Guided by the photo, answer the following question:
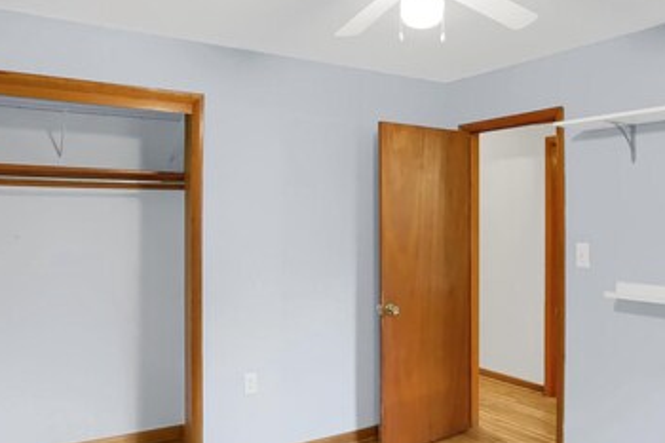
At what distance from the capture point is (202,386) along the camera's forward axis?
3.31 m

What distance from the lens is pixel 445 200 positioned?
3874 millimetres

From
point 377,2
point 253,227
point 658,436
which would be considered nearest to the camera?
point 377,2

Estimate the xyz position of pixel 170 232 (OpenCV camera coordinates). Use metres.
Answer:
(-1.06, 0.08, 4.03)

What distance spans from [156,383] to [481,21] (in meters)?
2.96

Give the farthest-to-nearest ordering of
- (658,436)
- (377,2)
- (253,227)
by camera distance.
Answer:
(253,227), (658,436), (377,2)

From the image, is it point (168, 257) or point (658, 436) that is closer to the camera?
point (658, 436)

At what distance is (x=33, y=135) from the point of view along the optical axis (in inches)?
146

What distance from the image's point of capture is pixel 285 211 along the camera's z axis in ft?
11.8

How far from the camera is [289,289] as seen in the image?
3.59m

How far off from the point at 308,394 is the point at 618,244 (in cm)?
198

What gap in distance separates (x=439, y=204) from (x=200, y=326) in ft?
5.42

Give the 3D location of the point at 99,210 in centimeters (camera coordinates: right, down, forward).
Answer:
(-143, -7, 383)

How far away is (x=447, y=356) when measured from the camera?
3.89 m

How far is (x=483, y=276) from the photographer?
18.3 feet

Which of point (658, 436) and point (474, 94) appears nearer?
point (658, 436)

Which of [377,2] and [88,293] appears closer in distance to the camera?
[377,2]

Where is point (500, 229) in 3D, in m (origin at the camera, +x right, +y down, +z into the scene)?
(1.55, 0.07, 5.42)

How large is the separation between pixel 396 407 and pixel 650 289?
162 cm

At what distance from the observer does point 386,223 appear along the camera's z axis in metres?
3.61

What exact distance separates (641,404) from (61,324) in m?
3.30

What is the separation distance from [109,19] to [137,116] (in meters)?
1.02

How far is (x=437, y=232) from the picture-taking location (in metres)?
3.83
